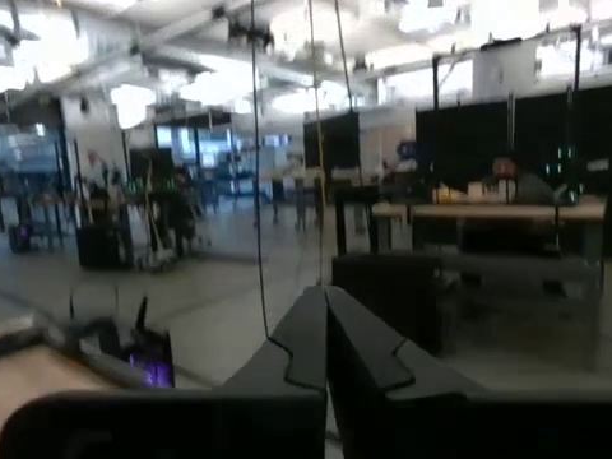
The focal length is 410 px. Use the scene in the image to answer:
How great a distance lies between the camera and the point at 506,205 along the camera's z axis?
2.517 m

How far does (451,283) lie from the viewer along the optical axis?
2.872 metres

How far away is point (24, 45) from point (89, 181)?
1.691 metres

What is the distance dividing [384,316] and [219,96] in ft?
13.231

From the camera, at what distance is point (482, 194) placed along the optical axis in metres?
2.807

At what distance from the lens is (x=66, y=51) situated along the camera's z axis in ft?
15.155

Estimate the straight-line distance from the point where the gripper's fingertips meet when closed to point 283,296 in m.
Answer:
3.677

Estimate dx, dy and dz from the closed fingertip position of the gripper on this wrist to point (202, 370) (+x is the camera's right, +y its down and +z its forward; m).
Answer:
(-0.627, 0.821, 2.334)

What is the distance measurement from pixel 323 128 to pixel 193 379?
2.054m

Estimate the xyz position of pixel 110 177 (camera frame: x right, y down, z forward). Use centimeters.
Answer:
(-259.0, -68.2, 538.7)

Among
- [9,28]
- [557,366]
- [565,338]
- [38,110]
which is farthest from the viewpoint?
[38,110]

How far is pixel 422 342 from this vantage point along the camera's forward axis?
2.405 meters

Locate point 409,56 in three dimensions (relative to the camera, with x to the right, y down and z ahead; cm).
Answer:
(121.1, -201.9, 490.6)

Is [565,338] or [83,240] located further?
[83,240]

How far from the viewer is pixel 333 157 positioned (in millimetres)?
3260

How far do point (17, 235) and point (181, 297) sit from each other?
3027mm

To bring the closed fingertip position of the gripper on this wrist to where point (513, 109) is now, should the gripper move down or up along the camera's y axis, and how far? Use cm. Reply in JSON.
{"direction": "up", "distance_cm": 109.1}

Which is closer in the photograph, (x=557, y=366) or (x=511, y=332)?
(x=557, y=366)

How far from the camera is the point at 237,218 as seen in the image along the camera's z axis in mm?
5512

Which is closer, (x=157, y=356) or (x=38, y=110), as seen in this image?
(x=157, y=356)

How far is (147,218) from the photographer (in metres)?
4.970

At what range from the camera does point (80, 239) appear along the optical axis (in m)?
4.812

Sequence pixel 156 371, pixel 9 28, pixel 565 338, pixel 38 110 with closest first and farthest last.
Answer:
pixel 156 371 → pixel 565 338 → pixel 9 28 → pixel 38 110

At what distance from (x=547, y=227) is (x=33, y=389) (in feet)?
8.643

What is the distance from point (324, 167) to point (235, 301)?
1.399m

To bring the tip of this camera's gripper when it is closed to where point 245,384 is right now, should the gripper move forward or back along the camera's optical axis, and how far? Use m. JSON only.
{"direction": "back", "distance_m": 0.052}

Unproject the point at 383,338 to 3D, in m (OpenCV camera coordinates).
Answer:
(0.014, 0.020, 0.076)
